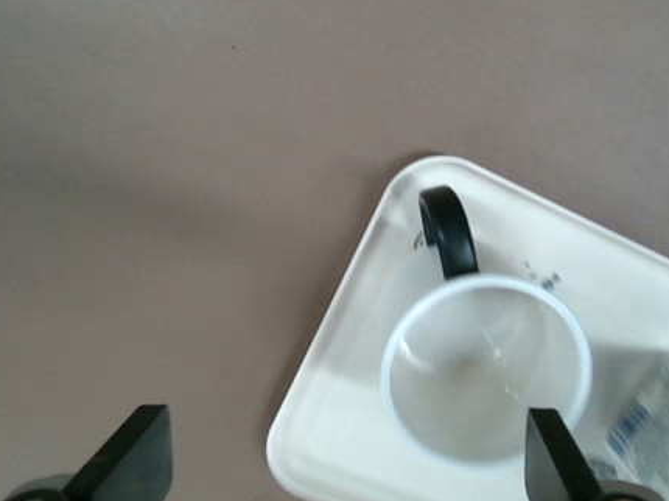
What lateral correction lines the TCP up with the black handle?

3.8 cm to the right

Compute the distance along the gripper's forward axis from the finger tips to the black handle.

10.3 cm

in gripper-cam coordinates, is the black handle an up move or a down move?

up

